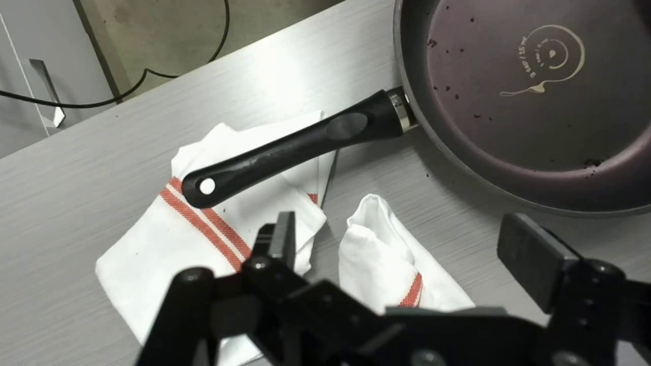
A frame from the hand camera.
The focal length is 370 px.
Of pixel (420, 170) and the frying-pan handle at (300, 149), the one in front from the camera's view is the frying-pan handle at (300, 149).
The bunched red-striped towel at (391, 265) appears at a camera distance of 30 centimeters.
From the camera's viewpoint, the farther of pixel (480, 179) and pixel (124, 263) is pixel (124, 263).
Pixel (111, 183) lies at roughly 37 centimeters from the camera.
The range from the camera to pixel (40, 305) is 37 centimeters.
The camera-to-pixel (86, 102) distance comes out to 109 centimeters.
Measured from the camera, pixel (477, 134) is 36 centimeters away.
